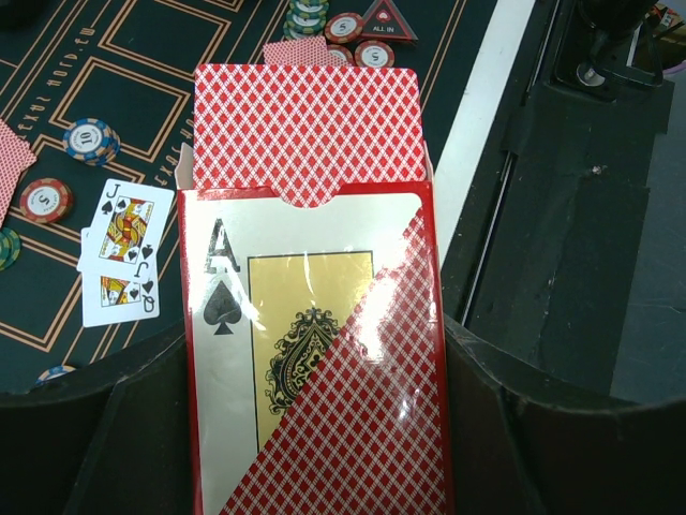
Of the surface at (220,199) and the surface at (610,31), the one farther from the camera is the surface at (610,31).
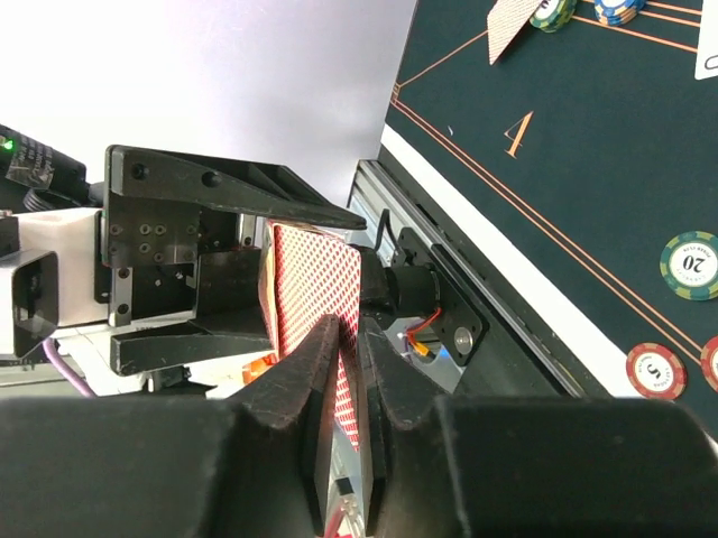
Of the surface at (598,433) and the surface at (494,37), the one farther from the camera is the surface at (494,37).
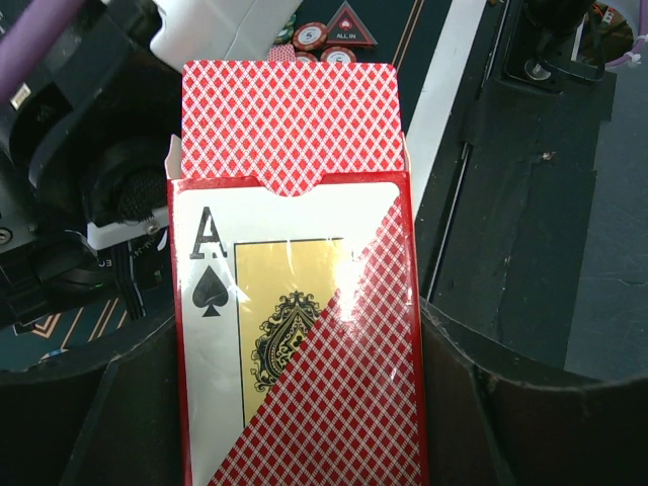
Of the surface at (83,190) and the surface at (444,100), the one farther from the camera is the surface at (444,100).
